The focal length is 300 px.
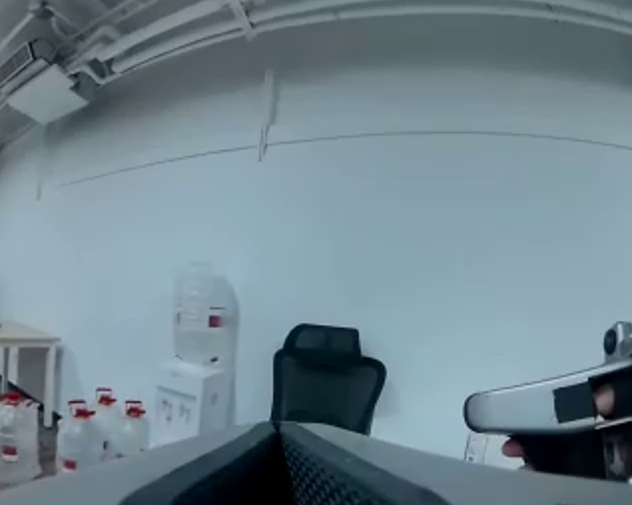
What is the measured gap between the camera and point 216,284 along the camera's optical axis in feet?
5.450

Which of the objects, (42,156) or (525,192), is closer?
(525,192)

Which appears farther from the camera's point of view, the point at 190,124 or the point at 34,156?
the point at 34,156

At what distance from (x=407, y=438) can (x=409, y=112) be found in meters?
1.909

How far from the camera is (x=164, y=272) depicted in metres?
2.007

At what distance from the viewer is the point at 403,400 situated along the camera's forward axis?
147.8 centimetres

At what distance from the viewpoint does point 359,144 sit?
6.133 ft

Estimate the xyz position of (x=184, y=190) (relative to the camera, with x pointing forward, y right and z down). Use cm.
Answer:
(212.4, -98.0, -48.3)

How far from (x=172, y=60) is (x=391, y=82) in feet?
7.155

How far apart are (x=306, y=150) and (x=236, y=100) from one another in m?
0.809

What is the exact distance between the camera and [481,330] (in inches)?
58.04

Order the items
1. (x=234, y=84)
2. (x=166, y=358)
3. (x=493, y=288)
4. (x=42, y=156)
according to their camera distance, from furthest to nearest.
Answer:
(x=42, y=156) > (x=234, y=84) > (x=166, y=358) > (x=493, y=288)

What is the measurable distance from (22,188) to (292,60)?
12.684 feet

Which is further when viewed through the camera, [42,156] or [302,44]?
[42,156]

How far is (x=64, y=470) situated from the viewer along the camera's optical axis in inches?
46.09

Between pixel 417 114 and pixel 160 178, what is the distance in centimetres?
195.2

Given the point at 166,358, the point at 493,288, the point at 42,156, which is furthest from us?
the point at 42,156

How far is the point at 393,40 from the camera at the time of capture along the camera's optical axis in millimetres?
2019

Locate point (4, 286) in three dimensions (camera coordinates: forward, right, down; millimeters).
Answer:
(2647, -3952, 357)

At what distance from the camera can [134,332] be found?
1964 mm

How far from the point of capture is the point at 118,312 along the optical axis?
2.042 meters

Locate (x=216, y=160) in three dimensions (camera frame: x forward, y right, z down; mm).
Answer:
(2109, -720, -690)

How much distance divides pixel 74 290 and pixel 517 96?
3.807m
